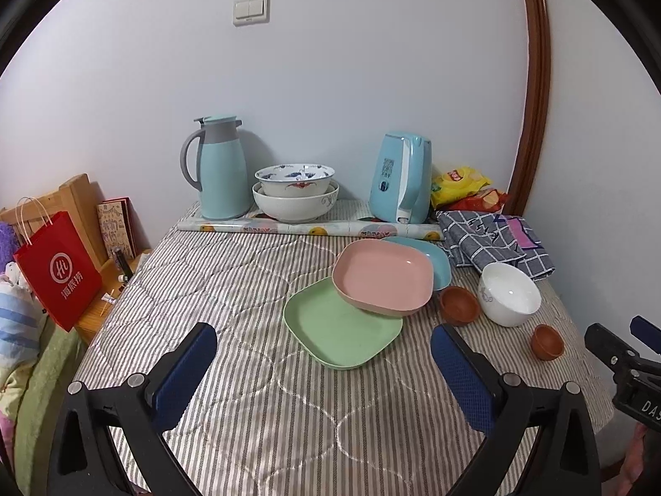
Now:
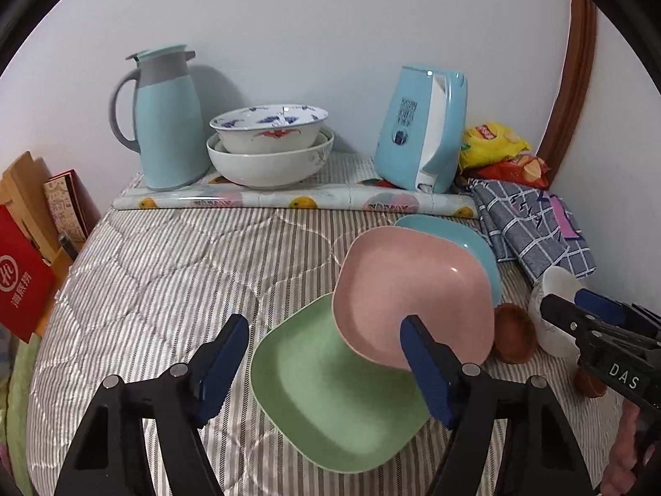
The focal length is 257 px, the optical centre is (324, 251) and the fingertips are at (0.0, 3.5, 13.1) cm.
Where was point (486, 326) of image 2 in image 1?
[428, 289]
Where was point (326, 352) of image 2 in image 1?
[328, 310]
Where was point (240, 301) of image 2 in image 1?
[277, 284]
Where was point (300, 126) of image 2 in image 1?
[316, 180]
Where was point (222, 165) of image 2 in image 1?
[263, 204]
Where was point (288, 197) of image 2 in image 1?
[308, 227]
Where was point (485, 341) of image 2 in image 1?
[425, 299]
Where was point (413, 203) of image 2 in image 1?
[392, 230]
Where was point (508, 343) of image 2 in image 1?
[458, 310]
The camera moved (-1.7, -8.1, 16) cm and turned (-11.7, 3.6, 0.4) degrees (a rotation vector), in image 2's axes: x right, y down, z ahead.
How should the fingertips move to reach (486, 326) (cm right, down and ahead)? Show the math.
Match in image 1: (428, 289)
Lens distortion: too large to triangulate
Depth by eye ≈ 18.0 cm
Right of the camera ≈ 13.8 cm
Down from the camera ≈ 6.4 cm
Offset = (right, down, depth) - fingertips = (13.8, 6.4, 18.0) - (0.0, 3.5, 13.1) = (13.8, 2.9, 4.9) cm
Would closing now pinch that exact spot? no
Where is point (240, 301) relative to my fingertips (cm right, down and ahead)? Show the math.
Match in image 1: (277, 284)
Lens distortion: small
With the camera's turn undone = (277, 284) rotated by (11.7, -3.6, -0.4) degrees = (260, 232)
Shift in y = 232 - 301 = -69 px
Pixels from centre = 232 - 251 = -19 px
Depth = (focal length * move down - pixels from centre * move ahead) / shift = (257 * (-8.1) - (-19) * 16) / (-69) = (-2081.7 - (-304)) / (-69) = -1777.7 / (-69) = 25.8 cm
Right of the camera ≈ -8.9 cm
Down from the camera ≈ 5.2 cm
Offset = (right, down, depth) - fingertips = (-8.9, 5.2, 25.8) - (0.0, 3.5, 13.1) = (-8.9, 1.7, 12.7) cm
Would closing now pinch that exact spot? no
